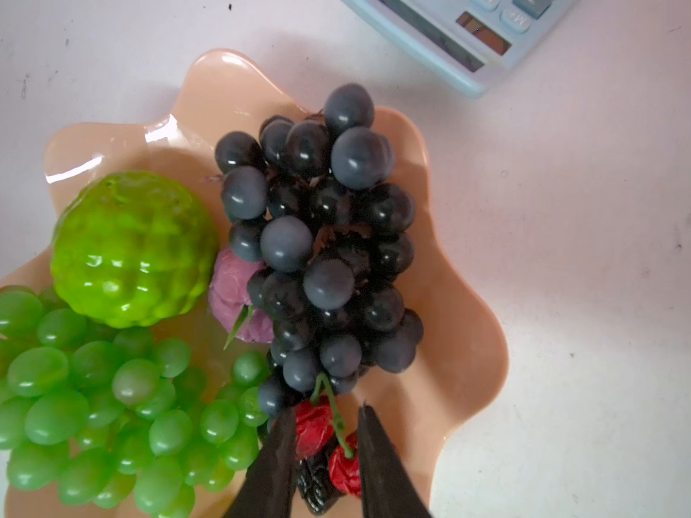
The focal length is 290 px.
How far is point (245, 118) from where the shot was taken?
15.3 centimetres

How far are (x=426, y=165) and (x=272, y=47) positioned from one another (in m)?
0.161

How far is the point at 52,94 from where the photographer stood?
0.225 metres

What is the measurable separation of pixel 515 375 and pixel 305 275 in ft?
0.490

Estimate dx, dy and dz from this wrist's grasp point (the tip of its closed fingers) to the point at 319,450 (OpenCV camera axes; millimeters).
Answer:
(-5, 33, 39)

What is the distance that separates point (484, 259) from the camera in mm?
184

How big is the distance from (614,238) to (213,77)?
0.237 m

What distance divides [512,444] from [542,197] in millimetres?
138

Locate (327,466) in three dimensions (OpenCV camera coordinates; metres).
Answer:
(-0.009, 0.089, 0.132)

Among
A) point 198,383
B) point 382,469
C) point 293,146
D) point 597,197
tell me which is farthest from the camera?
point 597,197

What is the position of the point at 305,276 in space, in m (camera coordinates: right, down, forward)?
(-0.015, 0.006, 0.101)

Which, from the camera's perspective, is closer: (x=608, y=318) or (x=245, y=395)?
(x=245, y=395)

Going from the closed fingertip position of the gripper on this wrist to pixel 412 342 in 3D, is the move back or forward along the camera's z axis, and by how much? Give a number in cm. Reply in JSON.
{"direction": "forward", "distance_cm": 2.7}

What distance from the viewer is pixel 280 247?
99mm

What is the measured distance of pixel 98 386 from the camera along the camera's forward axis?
0.393 feet

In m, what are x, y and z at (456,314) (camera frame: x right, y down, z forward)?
(0.048, 0.023, 0.130)

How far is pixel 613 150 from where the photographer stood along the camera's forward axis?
0.182m

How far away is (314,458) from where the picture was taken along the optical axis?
134 millimetres

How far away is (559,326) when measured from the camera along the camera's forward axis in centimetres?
17.8

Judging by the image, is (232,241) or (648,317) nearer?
(232,241)

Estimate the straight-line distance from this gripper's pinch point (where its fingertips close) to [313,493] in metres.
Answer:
0.064

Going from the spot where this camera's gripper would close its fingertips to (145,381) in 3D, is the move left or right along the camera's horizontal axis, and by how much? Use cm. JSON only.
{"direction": "left", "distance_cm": 8.4}

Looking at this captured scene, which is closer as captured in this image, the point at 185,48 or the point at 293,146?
the point at 293,146

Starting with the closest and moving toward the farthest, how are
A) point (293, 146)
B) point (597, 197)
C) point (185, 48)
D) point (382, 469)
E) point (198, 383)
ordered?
point (382, 469) < point (293, 146) < point (198, 383) < point (597, 197) < point (185, 48)

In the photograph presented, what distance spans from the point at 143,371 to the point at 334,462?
0.094 m

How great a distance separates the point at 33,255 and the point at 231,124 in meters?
0.207

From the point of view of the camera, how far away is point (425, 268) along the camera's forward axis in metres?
0.142
